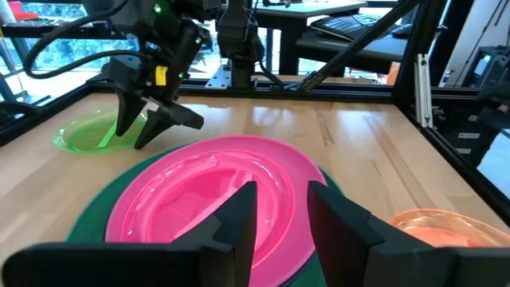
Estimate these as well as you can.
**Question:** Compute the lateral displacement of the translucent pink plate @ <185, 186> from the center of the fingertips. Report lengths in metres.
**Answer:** Left: 0.086 metres

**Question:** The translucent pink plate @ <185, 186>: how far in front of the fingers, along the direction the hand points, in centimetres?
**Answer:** 14.3 centimetres

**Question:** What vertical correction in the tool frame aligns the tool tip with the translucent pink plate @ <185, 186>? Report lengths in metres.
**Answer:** Down: 0.077 metres

